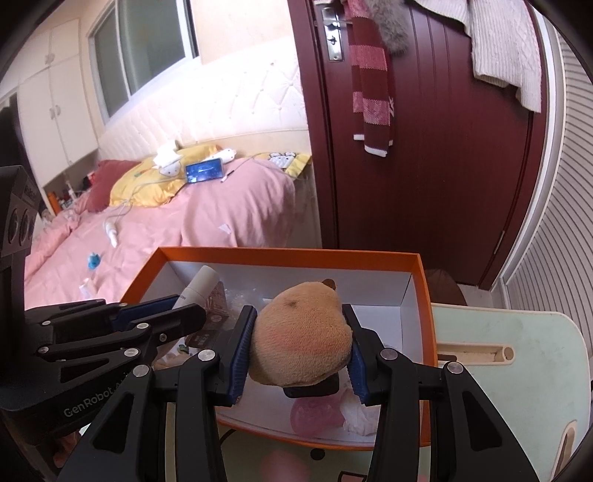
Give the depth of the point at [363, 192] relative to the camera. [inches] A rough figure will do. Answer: 30 inches
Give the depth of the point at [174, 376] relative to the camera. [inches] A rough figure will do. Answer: 3 inches
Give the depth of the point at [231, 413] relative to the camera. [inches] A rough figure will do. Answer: 6 inches
